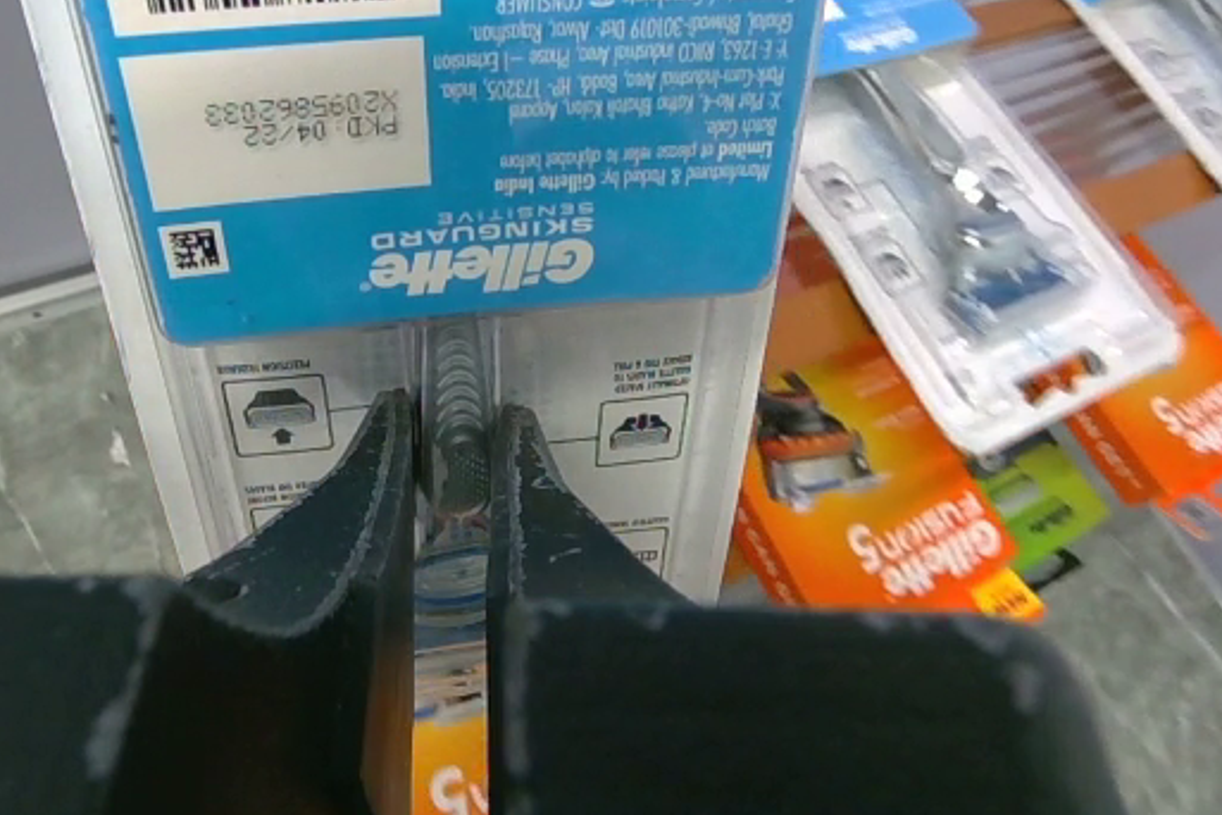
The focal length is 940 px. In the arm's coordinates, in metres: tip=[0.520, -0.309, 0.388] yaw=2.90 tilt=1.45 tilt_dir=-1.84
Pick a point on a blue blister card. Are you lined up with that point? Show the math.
Blue blister card: pixel (449, 15)
Where the gripper would land if lowered straight down: (469, 424)
Error right in the picture ≈ -0.016 m
Error up in the picture ≈ 0.019 m
Picture right, in the arm's axes = (cos(yaw), sin(yaw)) = (cos(2.90), sin(2.90)) = (-0.971, 0.239)
Picture up, in the arm's axes = (-sin(yaw), cos(yaw)) = (-0.239, -0.971)
Move = error right · picture right + error up · picture up = -0.016 · (-0.971, 0.239) + 0.019 · (-0.239, -0.971) = (0.011, -0.022) m
Goal = tip + move = (0.520, -0.309) + (0.011, -0.022) = (0.531, -0.331) m
Distance to move = √(0.011² + (-0.022)²) = 0.025 m
Lined up (within 0.02 m)? 0.025 ≥ 0.02, so no
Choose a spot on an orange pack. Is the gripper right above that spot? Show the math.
Orange pack: pixel (1180, 439)
Where the gripper would land if lowered straight down: (469, 424)
Error right in the picture ≈ 0.356 m
Error up in the picture ≈ 0.117 m
Picture right, in the arm's axes = (cos(yaw), sin(yaw)) = (cos(2.90), sin(2.90)) = (-0.971, 0.239)
Picture up, in the arm's axes = (-sin(yaw), cos(yaw)) = (-0.239, -0.971)
Move = error right · picture right + error up · picture up = 0.356 · (-0.971, 0.239) + 0.117 · (-0.239, -0.971) = (-0.374, -0.029) m
Goal = tip + move = (0.520, -0.309) + (-0.374, -0.029) = (0.146, -0.338) m
Distance to move = √((-0.374)² + (-0.029)²) = 0.375 m
Lined up (within 0.02 m)? 0.375 ≥ 0.02, so no
